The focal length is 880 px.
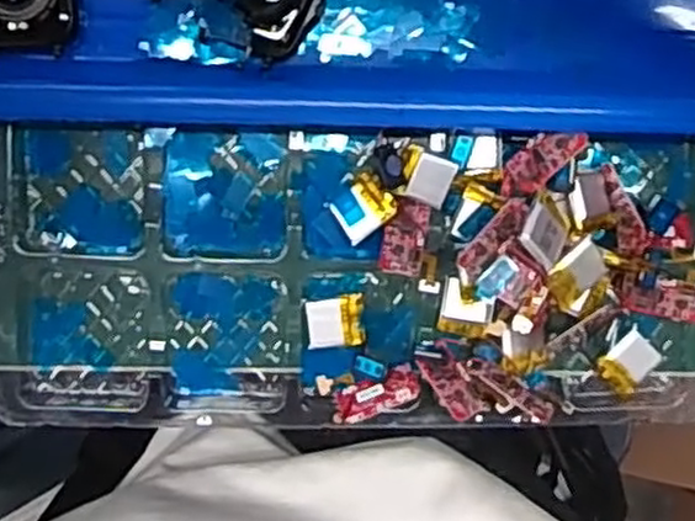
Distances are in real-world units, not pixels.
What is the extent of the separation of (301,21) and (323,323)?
0.106m

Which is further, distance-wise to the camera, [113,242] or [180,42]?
[113,242]

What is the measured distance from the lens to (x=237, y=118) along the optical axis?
11.70 inches

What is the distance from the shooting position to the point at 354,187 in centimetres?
31.0

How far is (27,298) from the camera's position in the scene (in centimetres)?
31.3

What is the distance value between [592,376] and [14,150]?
0.740 feet

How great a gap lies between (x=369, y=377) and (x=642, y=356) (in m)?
0.103

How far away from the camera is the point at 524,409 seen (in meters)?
0.308

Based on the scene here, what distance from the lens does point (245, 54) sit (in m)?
0.285

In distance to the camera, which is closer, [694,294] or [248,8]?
[248,8]

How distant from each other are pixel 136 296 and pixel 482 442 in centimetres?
18.9

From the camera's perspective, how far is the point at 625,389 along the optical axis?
1.079 ft

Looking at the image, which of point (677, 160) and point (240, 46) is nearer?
point (240, 46)

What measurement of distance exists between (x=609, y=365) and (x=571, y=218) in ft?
0.208

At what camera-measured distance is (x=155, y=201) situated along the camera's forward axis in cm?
31.2

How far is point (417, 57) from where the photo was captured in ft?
0.981

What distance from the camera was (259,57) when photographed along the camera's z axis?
28.8 cm

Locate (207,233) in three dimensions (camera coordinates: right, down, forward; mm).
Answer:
(-50, -10, 315)

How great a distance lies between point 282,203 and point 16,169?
0.307 feet

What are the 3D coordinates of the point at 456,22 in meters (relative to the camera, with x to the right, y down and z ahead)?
(0.037, -0.081, 0.298)

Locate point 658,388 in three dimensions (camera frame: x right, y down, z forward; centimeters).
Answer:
(12.0, 4.9, 33.7)

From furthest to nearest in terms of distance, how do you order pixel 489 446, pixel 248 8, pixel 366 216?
1. pixel 489 446
2. pixel 366 216
3. pixel 248 8

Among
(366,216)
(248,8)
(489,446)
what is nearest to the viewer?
(248,8)
